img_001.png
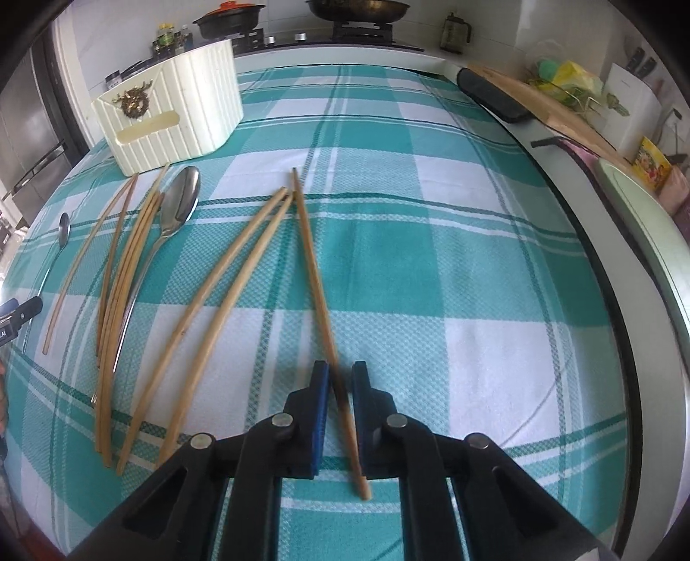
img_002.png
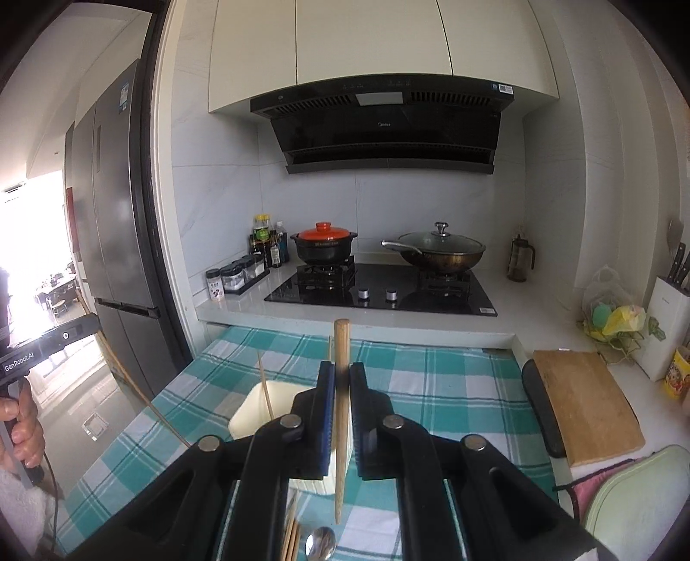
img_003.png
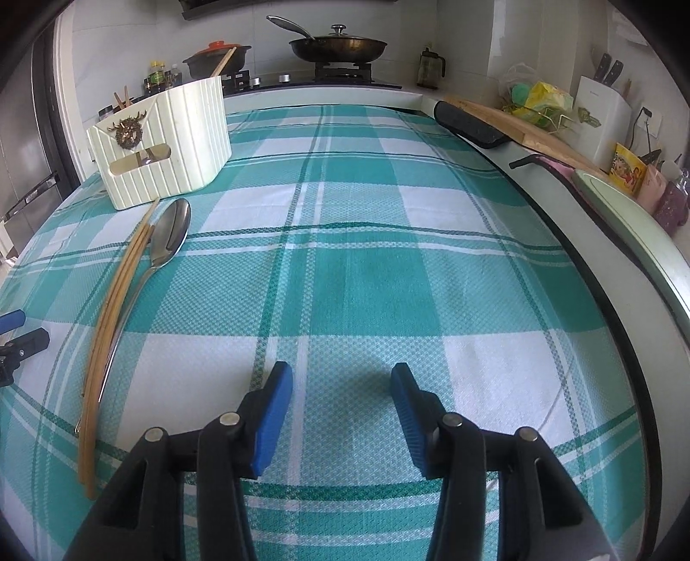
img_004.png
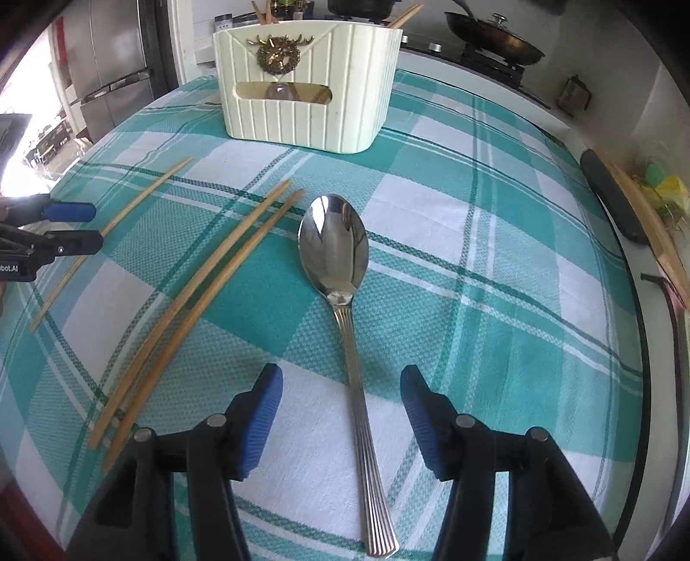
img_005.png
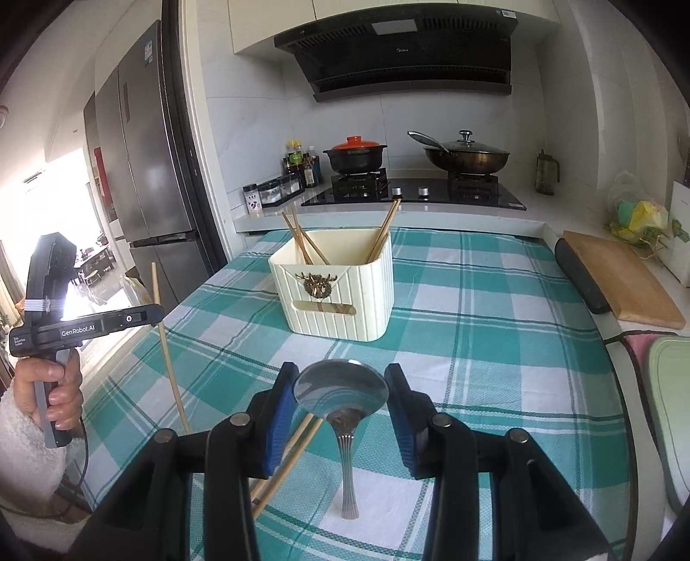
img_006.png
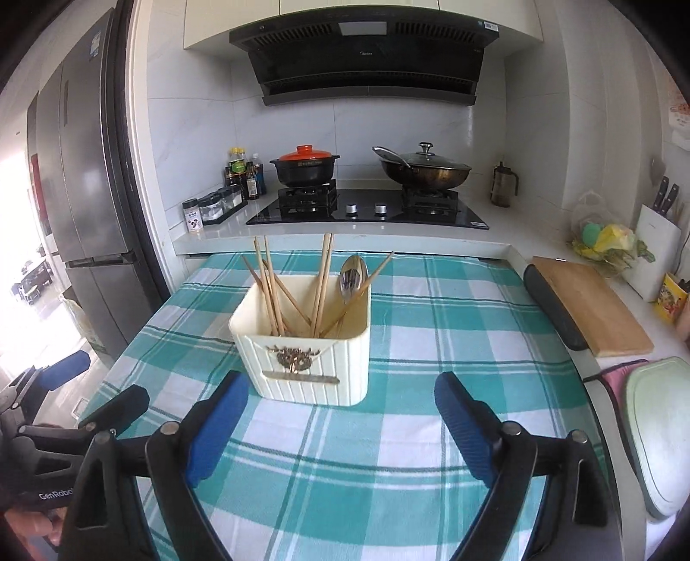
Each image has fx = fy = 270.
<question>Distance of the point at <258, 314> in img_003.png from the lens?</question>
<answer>0.146 meters.</answer>
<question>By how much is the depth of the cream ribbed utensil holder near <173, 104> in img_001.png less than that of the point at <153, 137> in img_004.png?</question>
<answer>0.073 meters.</answer>
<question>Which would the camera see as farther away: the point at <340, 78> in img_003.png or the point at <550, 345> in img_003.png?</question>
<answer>The point at <340, 78> in img_003.png.</answer>
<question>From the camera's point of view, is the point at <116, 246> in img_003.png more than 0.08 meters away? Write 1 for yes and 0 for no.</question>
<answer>1</answer>
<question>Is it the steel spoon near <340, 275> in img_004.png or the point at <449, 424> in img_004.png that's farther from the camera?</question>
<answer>The steel spoon near <340, 275> in img_004.png.</answer>
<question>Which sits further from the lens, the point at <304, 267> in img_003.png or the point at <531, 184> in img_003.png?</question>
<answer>The point at <531, 184> in img_003.png.</answer>
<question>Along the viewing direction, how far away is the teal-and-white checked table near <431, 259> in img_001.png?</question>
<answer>0.161 meters.</answer>
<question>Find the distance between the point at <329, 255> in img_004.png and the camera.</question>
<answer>0.144 meters.</answer>
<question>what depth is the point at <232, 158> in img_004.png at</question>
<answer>0.209 meters.</answer>
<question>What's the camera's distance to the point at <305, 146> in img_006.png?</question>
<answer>0.819 meters.</answer>
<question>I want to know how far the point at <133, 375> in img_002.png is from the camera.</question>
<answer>1.222 meters.</answer>
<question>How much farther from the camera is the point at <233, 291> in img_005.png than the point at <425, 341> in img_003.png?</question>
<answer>0.441 meters.</answer>
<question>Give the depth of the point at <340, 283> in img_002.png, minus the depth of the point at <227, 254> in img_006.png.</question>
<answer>0.204 meters.</answer>
